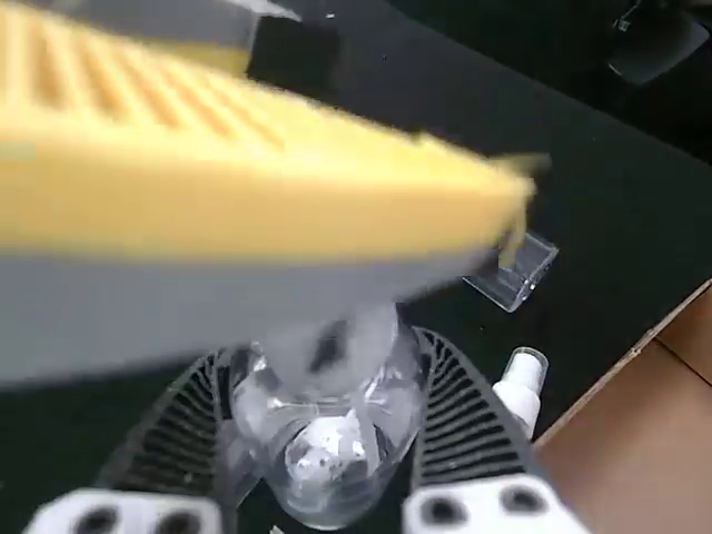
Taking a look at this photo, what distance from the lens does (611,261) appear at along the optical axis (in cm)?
28.2

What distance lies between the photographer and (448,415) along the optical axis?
0.095m

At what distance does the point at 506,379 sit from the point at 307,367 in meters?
0.150

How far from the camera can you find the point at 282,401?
0.337 ft

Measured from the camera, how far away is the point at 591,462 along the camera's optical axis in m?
0.216

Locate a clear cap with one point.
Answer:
[514, 273]

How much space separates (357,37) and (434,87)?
80 mm

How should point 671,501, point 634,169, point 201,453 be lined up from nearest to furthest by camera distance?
1. point 201,453
2. point 671,501
3. point 634,169

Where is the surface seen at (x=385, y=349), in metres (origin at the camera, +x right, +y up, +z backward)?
(0.008, -0.018, -0.104)

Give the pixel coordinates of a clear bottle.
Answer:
[323,445]

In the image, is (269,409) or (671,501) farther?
(671,501)

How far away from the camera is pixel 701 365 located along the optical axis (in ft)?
0.789

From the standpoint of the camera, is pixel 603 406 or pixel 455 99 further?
pixel 455 99

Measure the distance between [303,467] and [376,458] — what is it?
0.016m

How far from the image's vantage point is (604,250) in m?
0.287

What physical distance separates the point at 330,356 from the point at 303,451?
2.3 cm

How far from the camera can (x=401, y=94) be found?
1.180 ft

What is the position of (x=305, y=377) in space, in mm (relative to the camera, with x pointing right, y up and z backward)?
(-8, -23, -99)

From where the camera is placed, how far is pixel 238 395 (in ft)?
0.341
